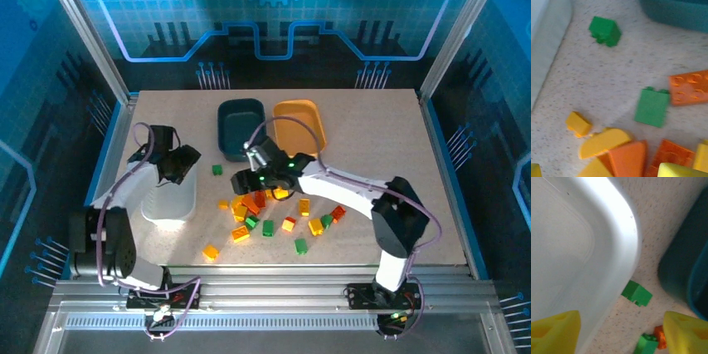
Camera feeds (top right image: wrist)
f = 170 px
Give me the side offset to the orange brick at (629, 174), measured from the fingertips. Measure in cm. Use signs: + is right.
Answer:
+3.2
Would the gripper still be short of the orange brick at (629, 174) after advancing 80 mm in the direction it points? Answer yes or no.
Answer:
no
